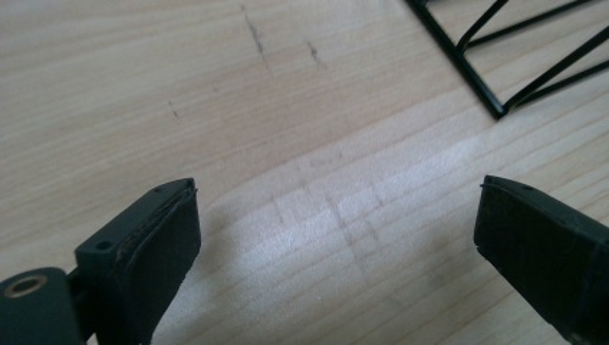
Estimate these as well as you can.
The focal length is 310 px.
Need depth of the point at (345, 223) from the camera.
Approximately 11.1 cm
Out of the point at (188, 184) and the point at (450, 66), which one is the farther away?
The point at (450, 66)
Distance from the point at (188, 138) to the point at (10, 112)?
Approximately 7.6 cm
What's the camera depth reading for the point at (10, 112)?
Approximately 12.7 cm
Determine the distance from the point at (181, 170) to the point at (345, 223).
Approximately 6.5 cm
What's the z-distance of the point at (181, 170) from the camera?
Approximately 11.9 cm
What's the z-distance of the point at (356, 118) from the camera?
Approximately 12.6 cm
